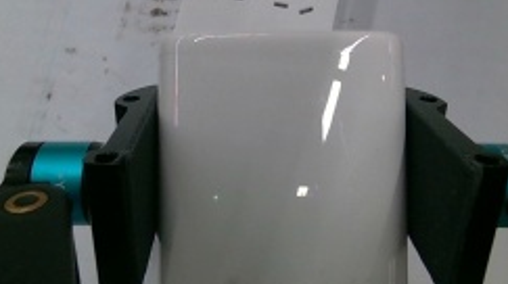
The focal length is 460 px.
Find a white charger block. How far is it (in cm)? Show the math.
Location: (285, 214)
Opposite edges: (162, 166), (402, 166)
Apparent size = 402 - 162 = 240 px
Actual size ≈ 4.0 cm
Distance from the camera = focal length * actual size / apparent size = 460 * 4.0 / 240 = 7.7 cm
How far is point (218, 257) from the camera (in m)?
0.07
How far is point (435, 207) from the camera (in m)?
0.07
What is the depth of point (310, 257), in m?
0.07
